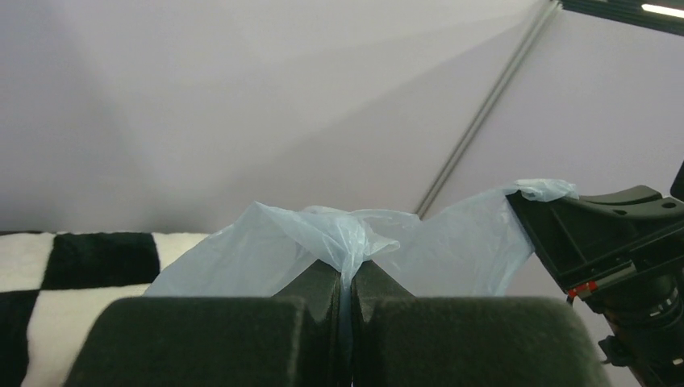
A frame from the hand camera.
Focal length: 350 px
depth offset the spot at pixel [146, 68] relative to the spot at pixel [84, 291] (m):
0.082
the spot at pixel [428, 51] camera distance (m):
0.826
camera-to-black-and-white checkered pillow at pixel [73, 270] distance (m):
0.522
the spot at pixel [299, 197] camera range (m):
0.913
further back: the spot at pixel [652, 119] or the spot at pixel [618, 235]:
spot at pixel [652, 119]
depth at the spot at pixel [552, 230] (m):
0.266
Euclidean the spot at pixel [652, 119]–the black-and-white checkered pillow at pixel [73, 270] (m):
1.131
